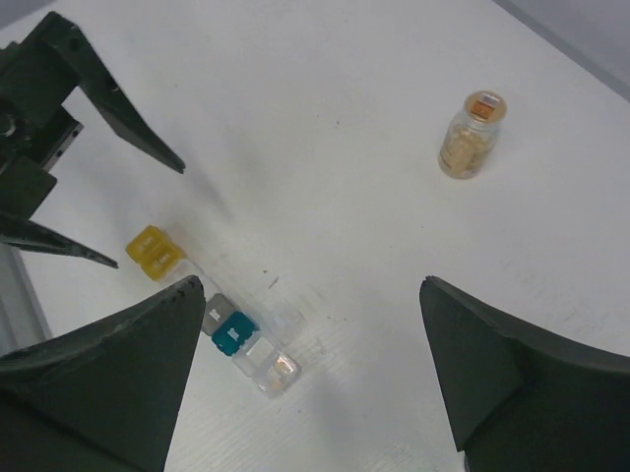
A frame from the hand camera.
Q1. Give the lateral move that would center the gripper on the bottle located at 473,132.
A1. Right 15.3 centimetres

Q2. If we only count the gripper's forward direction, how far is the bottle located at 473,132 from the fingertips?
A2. 23.3 centimetres

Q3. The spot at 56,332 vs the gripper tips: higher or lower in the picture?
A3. Lower

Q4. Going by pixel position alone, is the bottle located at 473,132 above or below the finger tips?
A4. Above

